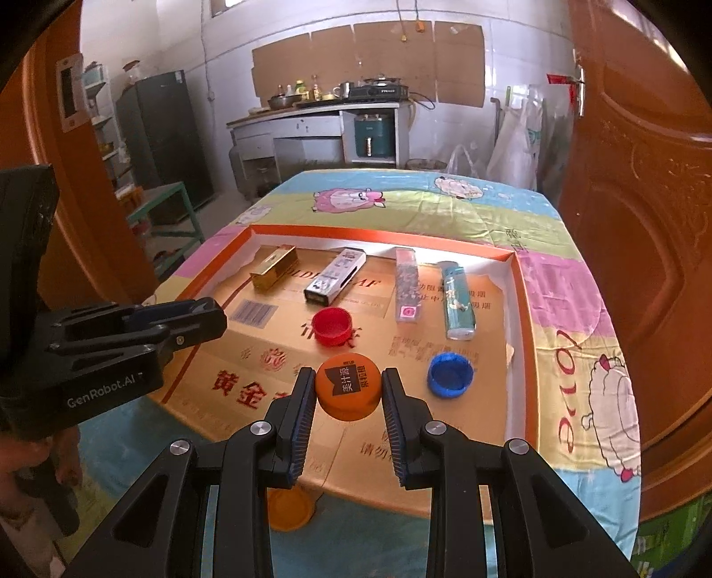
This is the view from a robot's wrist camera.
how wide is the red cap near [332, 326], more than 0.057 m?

No

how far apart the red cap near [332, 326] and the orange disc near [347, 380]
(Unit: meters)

0.099 m

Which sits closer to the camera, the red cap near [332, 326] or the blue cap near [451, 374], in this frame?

The blue cap

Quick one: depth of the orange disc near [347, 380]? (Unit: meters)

0.116 m

